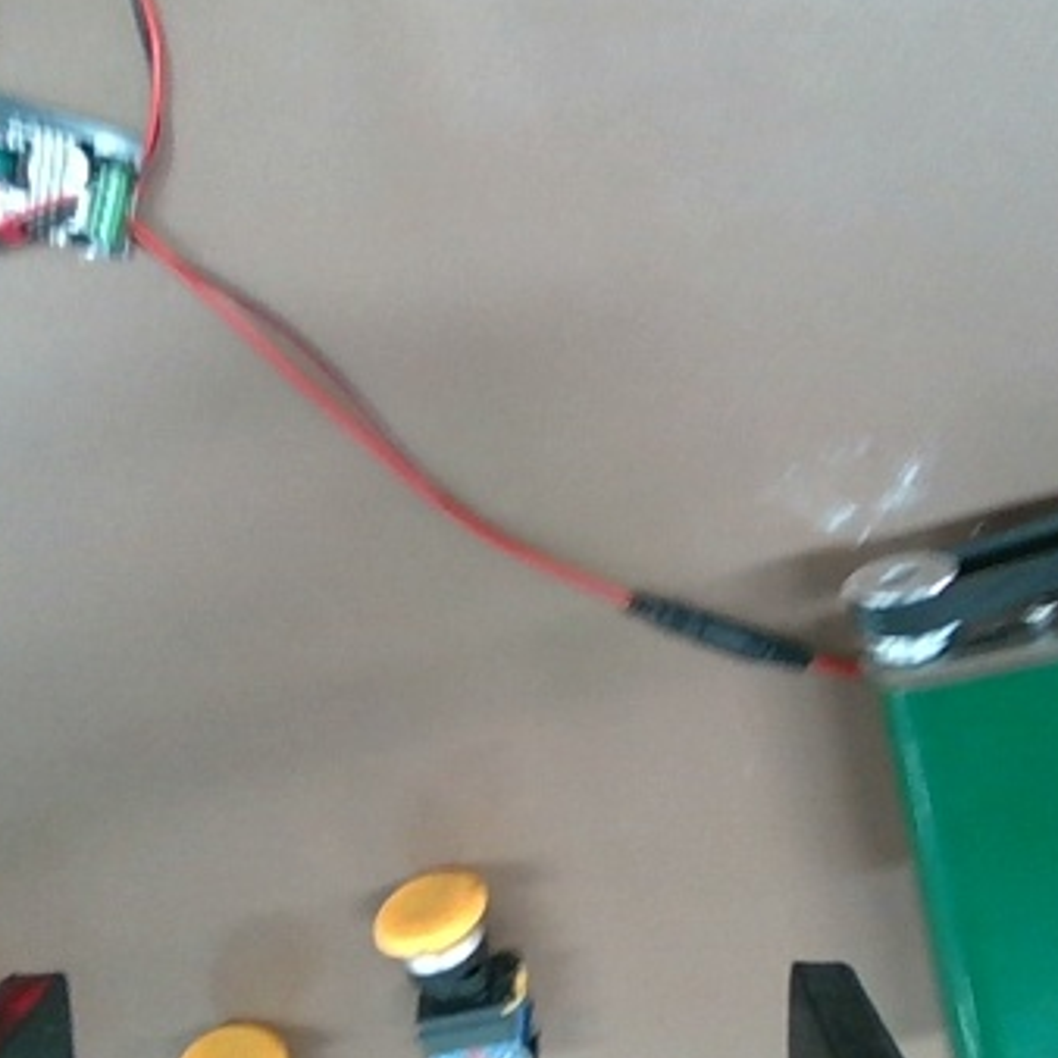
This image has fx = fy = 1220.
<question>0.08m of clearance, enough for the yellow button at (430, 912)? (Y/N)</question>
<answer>Y</answer>
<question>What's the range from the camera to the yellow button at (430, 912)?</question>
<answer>About 40.4cm from the camera.</answer>
